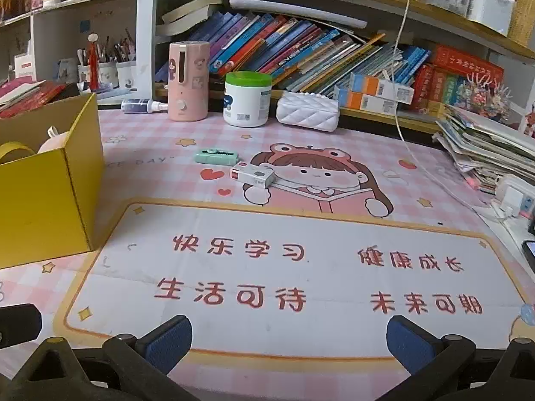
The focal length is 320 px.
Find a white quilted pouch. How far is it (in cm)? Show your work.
Location: (307, 110)
Opposite edges: (276, 105), (339, 116)
Span in pixels = √((339 − 276)² + (116 − 105)²) = 64 px
Physical span ≈ 12.6 cm
Depth = focal length × physical span ÷ span in pixels = 320 × 12.6 ÷ 64 = 63.0 cm
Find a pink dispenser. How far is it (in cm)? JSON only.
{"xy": [187, 80], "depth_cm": 54.6}
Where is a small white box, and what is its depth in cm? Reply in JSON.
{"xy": [252, 175], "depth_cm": 42.4}
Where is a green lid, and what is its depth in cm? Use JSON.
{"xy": [248, 79], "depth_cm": 54.0}
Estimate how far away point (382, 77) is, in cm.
68.5
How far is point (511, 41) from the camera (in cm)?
50.6
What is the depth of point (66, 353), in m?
0.070
